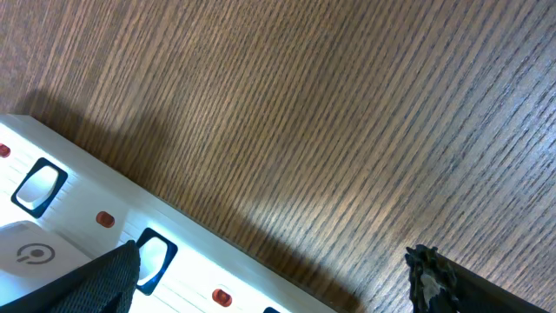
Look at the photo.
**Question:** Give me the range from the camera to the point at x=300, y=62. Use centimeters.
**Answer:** 10.9cm

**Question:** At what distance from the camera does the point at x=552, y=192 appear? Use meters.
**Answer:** 0.096m

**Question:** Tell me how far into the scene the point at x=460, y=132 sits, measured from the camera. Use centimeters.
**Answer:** 10.0cm

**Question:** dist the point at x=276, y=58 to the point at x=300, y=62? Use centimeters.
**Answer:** 0.9cm

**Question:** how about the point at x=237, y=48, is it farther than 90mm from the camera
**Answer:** yep

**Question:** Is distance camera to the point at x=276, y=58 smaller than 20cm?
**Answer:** yep

